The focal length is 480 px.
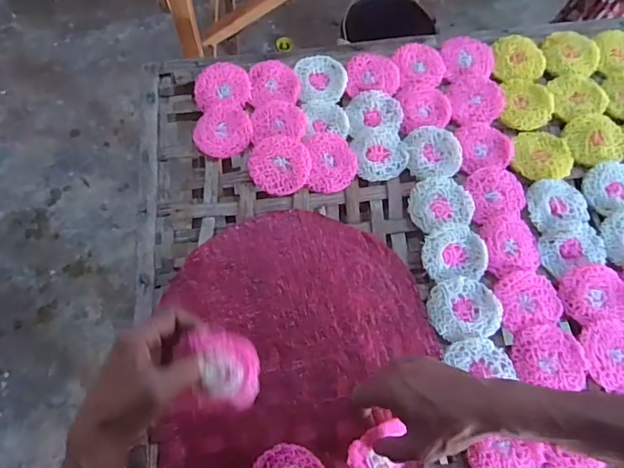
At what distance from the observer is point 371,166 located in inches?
24.23

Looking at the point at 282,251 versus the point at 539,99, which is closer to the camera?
the point at 282,251

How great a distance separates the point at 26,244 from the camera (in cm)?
148.2

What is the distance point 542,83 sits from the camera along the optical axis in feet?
2.214

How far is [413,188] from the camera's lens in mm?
614

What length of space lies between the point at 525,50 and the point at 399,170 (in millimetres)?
262

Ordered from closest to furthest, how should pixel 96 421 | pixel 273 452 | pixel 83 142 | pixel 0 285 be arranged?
1. pixel 96 421
2. pixel 273 452
3. pixel 0 285
4. pixel 83 142

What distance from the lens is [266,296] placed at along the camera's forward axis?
549mm

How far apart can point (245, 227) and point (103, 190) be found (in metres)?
1.199

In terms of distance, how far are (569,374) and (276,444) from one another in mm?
326

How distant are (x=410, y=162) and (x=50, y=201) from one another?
1.344 meters

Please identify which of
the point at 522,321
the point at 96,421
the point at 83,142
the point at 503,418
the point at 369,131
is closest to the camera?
the point at 96,421

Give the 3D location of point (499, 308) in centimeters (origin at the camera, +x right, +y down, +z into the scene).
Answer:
(21.2, 8.5, 55.3)

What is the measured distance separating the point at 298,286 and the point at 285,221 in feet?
0.278

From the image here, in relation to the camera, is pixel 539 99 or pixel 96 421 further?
pixel 539 99

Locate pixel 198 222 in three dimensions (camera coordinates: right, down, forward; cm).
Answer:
(-14.4, -1.4, 59.6)

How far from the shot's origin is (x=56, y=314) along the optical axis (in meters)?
1.411

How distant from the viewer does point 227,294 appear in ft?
1.786

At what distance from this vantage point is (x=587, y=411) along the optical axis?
38.3 centimetres

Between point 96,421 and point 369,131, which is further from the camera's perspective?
point 369,131

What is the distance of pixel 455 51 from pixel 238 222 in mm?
394

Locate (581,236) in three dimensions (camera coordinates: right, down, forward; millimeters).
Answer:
(323, 3, 592)

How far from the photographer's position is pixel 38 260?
5.022 feet
